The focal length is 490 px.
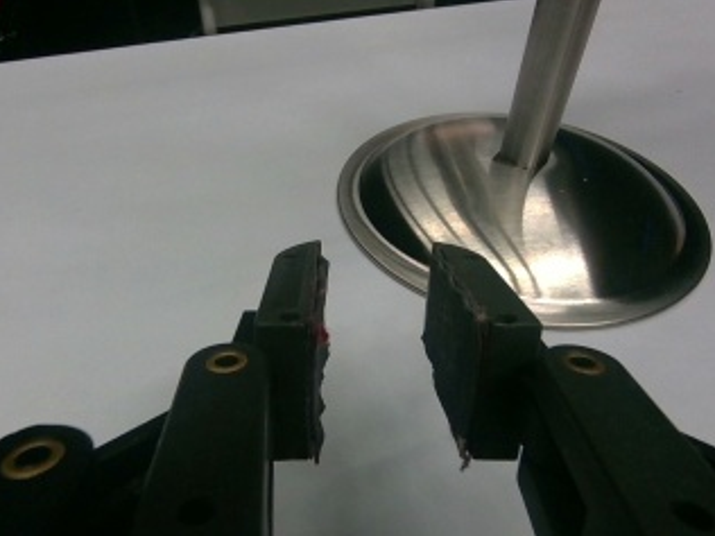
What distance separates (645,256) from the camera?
0.183 m

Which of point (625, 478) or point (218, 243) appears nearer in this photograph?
point (625, 478)

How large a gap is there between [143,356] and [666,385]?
157 mm

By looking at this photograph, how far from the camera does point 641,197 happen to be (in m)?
0.205

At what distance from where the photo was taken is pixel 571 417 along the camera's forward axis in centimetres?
6.2

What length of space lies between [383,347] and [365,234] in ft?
0.171

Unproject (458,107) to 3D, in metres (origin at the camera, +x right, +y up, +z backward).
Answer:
(0.056, 0.090, -0.279)

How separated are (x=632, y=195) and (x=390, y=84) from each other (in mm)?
155

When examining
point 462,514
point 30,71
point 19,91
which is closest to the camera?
point 462,514

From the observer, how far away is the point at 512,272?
17.6cm

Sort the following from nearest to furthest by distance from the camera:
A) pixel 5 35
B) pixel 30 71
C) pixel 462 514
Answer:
pixel 462 514
pixel 30 71
pixel 5 35

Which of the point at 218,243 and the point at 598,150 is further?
the point at 598,150

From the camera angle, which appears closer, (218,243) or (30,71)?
(218,243)

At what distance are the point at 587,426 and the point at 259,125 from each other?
0.773 feet

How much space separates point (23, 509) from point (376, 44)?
1.174 ft

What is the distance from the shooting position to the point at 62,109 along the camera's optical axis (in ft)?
0.890

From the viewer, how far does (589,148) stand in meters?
0.230

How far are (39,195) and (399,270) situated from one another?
0.164m

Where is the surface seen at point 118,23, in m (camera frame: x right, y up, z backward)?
(-0.710, 0.727, -1.416)

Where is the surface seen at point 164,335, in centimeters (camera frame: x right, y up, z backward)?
(-6.3, -2.2, -15.6)

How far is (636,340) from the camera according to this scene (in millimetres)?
159

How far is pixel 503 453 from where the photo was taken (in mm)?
81

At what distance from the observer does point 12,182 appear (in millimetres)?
218
